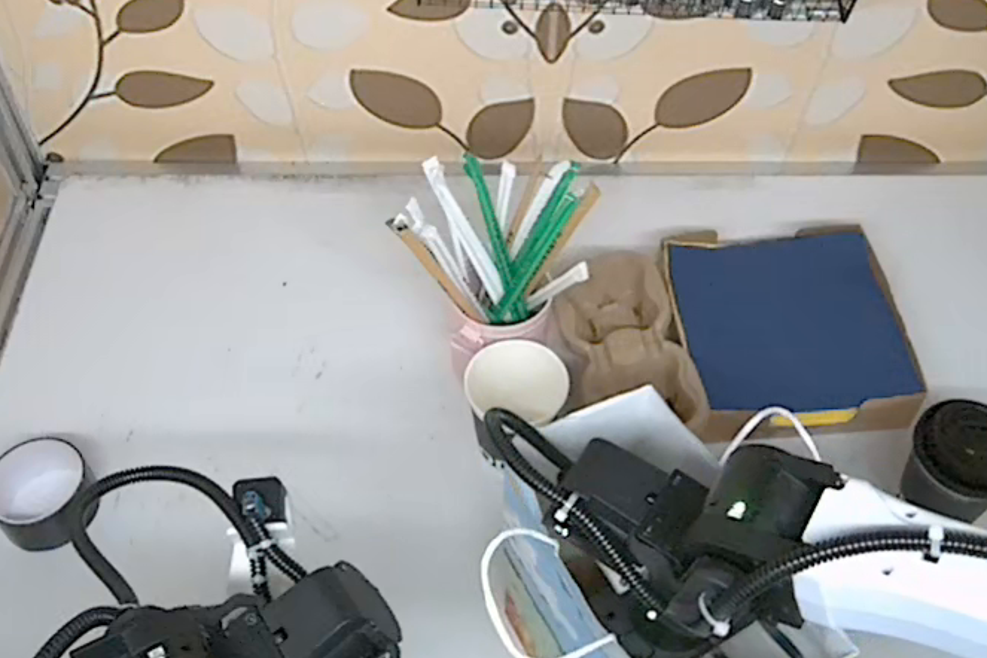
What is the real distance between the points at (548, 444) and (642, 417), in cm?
6.8
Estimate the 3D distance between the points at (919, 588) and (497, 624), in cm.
21.2
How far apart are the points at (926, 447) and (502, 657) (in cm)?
46.6
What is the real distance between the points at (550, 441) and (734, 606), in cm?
20.1
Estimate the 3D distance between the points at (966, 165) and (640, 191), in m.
0.38
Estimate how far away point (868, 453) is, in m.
1.01
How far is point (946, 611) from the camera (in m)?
0.49
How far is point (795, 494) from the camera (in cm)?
56.4
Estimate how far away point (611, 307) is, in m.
1.07
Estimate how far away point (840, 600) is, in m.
0.52
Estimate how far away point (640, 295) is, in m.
1.06
